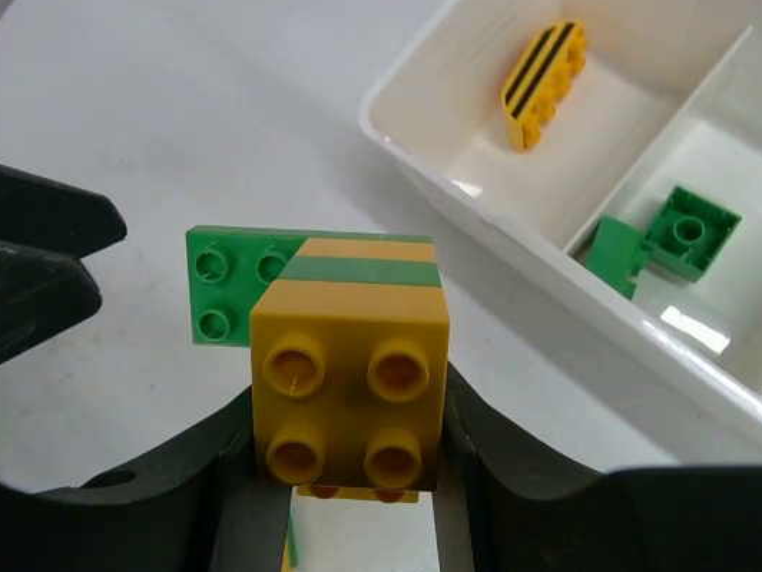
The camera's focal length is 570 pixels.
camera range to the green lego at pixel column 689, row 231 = 25.9 centimeters
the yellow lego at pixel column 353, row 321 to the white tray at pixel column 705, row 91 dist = 22.2 centimeters
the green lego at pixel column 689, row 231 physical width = 3.2 centimeters
